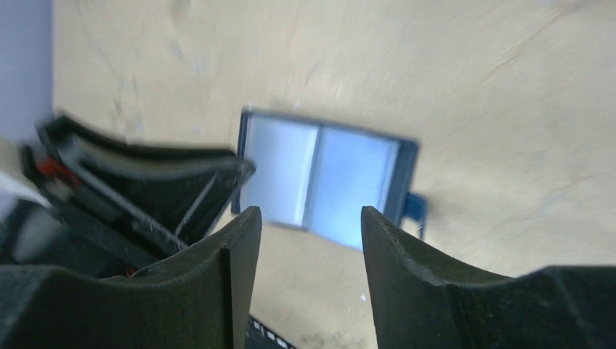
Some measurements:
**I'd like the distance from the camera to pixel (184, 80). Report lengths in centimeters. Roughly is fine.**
35 cm

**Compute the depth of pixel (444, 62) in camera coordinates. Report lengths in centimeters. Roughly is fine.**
22 cm

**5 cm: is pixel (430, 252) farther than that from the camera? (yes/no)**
Yes

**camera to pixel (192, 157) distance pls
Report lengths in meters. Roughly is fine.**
0.22 m

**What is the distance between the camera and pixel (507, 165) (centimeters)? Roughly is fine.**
21 cm

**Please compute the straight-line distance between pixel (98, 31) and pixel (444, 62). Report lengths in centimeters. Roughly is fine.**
44 cm

